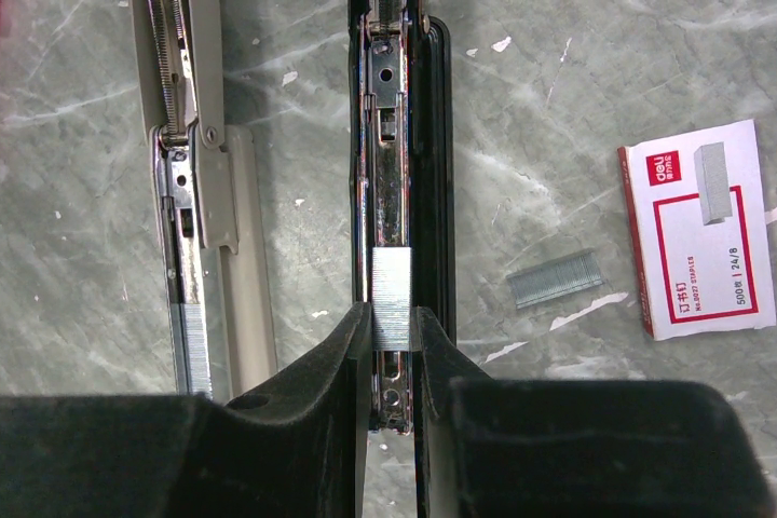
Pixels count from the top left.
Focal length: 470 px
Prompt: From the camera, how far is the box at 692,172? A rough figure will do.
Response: 15 cm

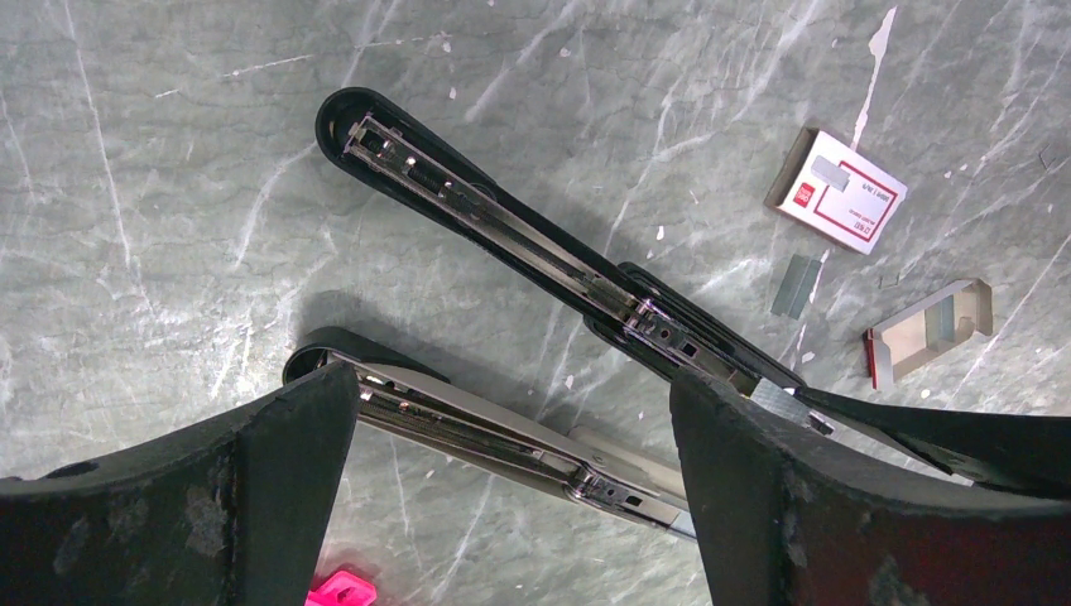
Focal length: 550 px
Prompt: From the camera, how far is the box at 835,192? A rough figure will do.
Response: 26 cm

